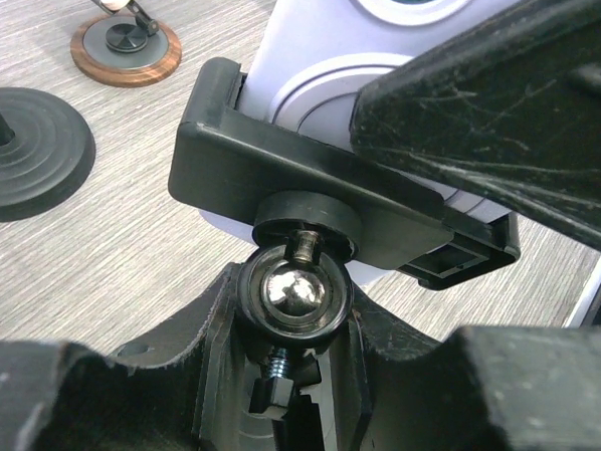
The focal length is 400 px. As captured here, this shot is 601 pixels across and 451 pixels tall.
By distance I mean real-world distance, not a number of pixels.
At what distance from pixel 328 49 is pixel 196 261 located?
215 mm

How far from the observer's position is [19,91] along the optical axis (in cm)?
29.1

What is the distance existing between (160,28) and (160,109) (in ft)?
0.304

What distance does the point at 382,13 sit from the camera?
7.3 centimetres

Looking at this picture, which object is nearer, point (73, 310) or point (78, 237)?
point (73, 310)

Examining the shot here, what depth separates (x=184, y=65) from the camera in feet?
1.188

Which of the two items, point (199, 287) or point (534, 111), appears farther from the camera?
point (199, 287)

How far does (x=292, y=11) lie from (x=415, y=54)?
0.085 ft

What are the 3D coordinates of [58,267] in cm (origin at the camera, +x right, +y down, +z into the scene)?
(-15.7, 2.7, 25.2)

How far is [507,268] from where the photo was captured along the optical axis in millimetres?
325

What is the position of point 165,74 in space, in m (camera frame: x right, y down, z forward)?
(-0.119, -0.133, 0.346)

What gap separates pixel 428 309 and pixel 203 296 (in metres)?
0.221

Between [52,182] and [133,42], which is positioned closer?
[52,182]

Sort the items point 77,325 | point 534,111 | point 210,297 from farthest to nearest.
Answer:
point 77,325
point 210,297
point 534,111

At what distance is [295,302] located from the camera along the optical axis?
9.7cm

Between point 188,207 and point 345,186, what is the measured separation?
0.219m

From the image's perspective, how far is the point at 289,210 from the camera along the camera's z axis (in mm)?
96

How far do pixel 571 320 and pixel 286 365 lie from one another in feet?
1.016

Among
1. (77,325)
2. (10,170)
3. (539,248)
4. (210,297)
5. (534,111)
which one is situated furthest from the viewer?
(539,248)

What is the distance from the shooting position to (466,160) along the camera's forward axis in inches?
2.81

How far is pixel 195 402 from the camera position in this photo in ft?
0.218

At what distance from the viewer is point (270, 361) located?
10.0 cm

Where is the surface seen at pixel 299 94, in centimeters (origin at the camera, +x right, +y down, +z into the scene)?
(0.0, -2.9, 8.9)
